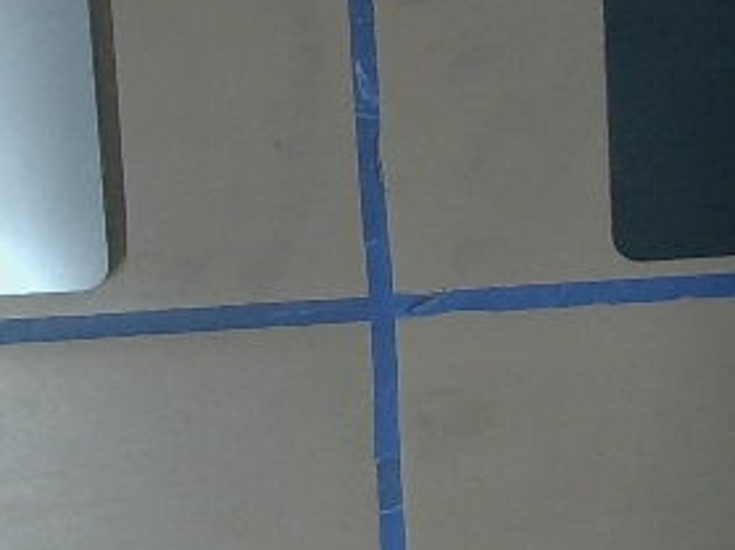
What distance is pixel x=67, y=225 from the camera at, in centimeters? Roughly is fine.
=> Approx. 48 centimeters.
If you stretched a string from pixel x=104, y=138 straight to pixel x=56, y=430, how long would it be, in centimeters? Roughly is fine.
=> Approx. 12 centimeters.
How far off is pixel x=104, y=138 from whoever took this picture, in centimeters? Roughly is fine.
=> Approx. 48 centimeters.
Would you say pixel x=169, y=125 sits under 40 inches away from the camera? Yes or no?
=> Yes.
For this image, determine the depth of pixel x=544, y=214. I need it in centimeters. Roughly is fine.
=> Approx. 49 centimeters.
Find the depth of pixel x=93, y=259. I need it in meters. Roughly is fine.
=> Approx. 0.48 meters.
